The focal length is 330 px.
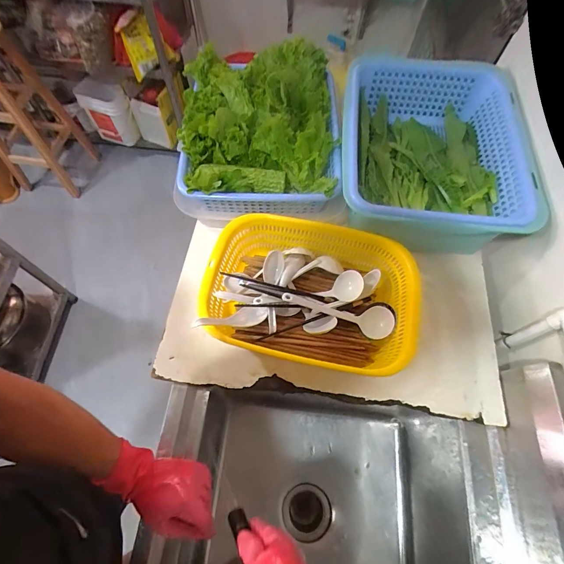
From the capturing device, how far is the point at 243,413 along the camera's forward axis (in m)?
0.79

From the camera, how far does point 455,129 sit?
78.9 cm

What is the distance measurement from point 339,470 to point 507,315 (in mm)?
519

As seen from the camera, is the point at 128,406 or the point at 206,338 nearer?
the point at 206,338

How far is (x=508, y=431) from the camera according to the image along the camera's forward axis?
57.6 centimetres

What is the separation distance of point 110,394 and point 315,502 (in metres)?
0.86

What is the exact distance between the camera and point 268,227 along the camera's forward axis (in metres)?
0.64

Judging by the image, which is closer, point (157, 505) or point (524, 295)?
point (157, 505)

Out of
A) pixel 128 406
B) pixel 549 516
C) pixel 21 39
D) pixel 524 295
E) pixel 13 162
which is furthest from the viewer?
pixel 13 162

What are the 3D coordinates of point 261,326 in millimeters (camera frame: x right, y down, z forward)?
(-36, 80, 590)

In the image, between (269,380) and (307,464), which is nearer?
(269,380)

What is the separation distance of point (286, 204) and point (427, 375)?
1.396 feet

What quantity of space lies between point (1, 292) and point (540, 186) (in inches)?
60.05

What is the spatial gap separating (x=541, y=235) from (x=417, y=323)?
0.961 feet

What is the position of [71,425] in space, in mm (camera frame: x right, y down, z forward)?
(-253, 172, 391)

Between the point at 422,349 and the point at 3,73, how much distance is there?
2325 mm

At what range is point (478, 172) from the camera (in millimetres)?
692

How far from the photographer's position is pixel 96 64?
153.1 cm

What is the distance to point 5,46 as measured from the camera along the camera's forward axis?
1.40m

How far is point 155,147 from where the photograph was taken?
1.87 m

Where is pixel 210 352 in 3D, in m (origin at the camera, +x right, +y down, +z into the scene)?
(-0.131, 0.130, 0.600)

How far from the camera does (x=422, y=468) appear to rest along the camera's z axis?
2.239 feet

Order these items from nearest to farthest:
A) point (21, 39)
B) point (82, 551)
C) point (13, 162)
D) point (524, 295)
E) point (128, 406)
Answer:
1. point (82, 551)
2. point (524, 295)
3. point (128, 406)
4. point (21, 39)
5. point (13, 162)
